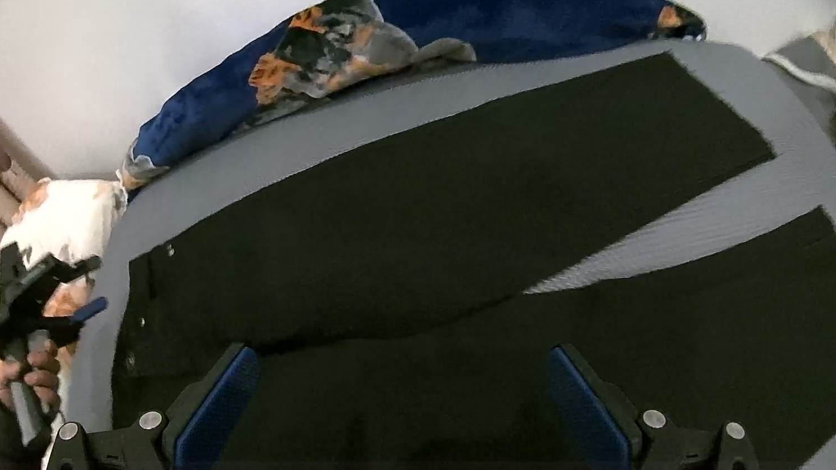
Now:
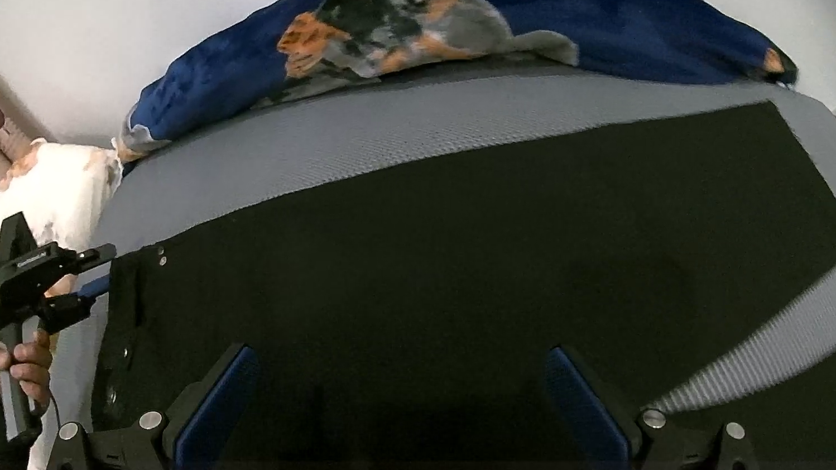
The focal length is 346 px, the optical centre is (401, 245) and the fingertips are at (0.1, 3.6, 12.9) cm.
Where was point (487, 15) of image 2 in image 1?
[396, 36]
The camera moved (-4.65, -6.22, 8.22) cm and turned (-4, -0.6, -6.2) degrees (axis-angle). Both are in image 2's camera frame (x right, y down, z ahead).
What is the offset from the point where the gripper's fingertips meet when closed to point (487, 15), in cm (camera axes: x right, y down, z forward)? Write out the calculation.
Match in image 1: (396, 36)
Lens distortion: too large to triangulate
Estimated depth ~ 23.7 cm
Right of the camera ~ 7.2 cm
Down from the camera ~ -19.3 cm
Offset = (right, down, depth) - fingertips = (7.2, -19.3, 23.7) - (0.1, 3.6, 12.9) = (7.1, -22.9, 10.8) cm
Is that point where the fingertips would close? no
